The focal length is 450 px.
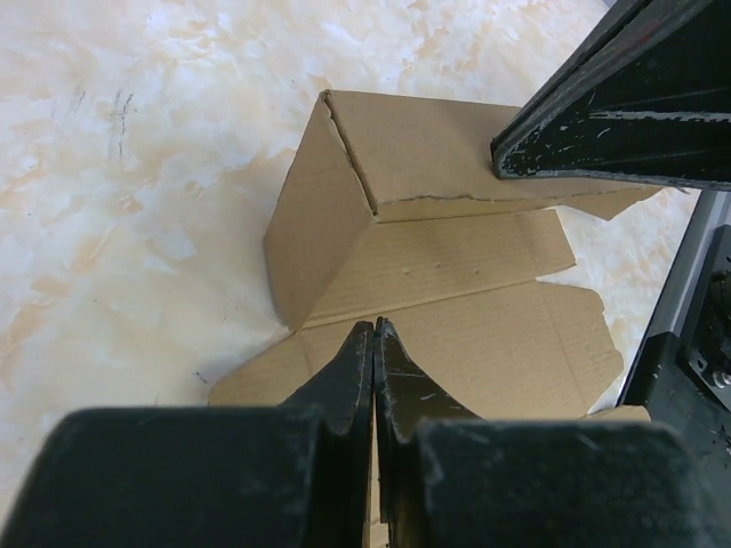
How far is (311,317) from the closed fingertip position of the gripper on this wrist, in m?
0.070

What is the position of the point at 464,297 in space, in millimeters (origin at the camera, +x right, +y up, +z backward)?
(54, -13, -262)

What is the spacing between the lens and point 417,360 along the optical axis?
0.233m

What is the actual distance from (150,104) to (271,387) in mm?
148

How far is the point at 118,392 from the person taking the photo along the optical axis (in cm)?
17.0

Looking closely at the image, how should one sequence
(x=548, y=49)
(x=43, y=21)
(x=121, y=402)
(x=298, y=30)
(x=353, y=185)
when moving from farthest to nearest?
(x=548, y=49) → (x=298, y=30) → (x=43, y=21) → (x=121, y=402) → (x=353, y=185)

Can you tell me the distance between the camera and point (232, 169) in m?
0.224

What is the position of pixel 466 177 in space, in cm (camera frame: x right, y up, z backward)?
(3.3, 3.4, -15.5)

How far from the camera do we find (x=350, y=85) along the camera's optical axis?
281 millimetres

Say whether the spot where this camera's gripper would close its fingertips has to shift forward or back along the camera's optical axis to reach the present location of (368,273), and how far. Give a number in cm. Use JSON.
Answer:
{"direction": "forward", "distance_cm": 8.6}

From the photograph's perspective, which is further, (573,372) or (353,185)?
(573,372)

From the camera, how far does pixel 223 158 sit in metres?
0.223

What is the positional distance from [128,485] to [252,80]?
0.833 feet

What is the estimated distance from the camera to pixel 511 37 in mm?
390

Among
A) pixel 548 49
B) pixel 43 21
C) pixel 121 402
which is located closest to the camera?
pixel 121 402

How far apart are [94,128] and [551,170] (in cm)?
19.5

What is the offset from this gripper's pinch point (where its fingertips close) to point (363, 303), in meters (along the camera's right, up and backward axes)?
(-0.005, 0.005, -0.079)

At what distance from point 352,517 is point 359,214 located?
89mm

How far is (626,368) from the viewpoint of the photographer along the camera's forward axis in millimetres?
311

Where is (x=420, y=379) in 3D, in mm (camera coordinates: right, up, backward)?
(10, -22, -94)

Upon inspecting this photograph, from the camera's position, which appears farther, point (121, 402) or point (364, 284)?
point (364, 284)

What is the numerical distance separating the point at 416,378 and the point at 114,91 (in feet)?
0.672

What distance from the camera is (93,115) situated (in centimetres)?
20.1

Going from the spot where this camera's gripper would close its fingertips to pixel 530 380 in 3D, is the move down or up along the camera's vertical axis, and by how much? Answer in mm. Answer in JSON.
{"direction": "down", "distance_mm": 44}

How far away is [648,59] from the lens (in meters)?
0.121

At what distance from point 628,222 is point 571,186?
0.237m

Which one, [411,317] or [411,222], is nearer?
[411,317]
